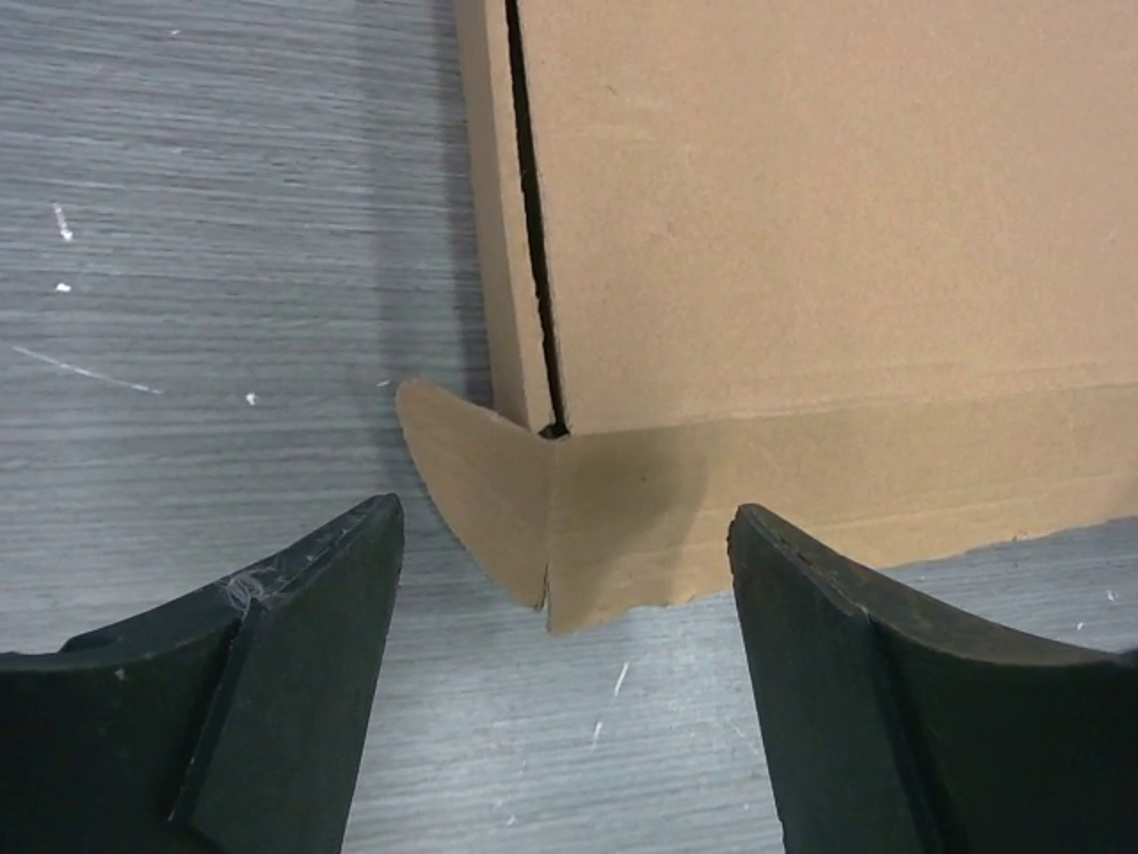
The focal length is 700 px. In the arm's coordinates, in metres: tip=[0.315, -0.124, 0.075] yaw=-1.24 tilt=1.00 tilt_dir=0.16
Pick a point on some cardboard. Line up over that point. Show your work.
Cardboard: pixel (808, 248)
Where the gripper would land: (551, 508)
Offset right in the image ~ 0.062 m
Offset up in the image ~ 0.062 m
Image right, in the arm's axes = (cos(yaw), sin(yaw)) = (cos(-1.24), sin(-1.24)) = (0.325, -0.946)
Image up, in the arm's axes = (-sin(yaw), cos(yaw)) = (0.946, 0.325)
Move = offset right * image right + offset up * image up = 0.062 * (0.325, -0.946) + 0.062 * (0.946, 0.325) = (0.079, -0.039) m
Goal = tip + move = (0.315, -0.124) + (0.079, -0.039) = (0.394, -0.163) m
Length of the move = sqrt(0.079**2 + (-0.039)**2) = 0.088 m
Lined up to begin with (within 0.02 m)? 0.088 >= 0.02, so no
